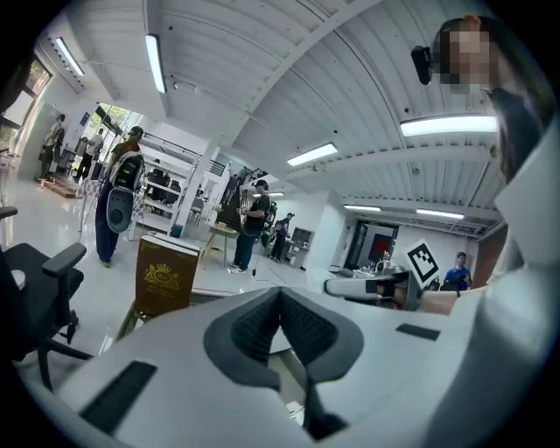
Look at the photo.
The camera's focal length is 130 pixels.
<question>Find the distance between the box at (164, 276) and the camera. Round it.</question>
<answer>0.26m</answer>
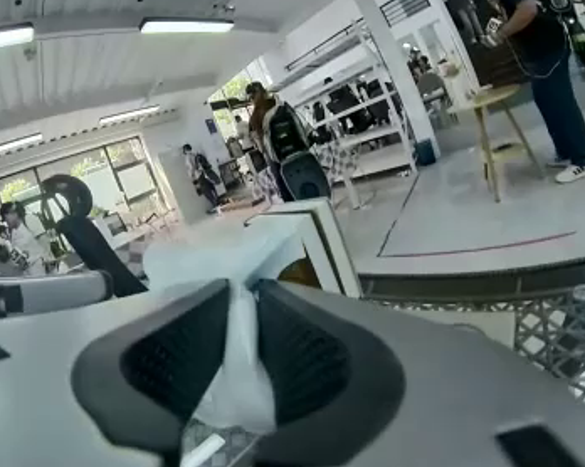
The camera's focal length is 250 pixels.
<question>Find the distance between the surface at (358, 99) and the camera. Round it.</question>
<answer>3.18m</answer>
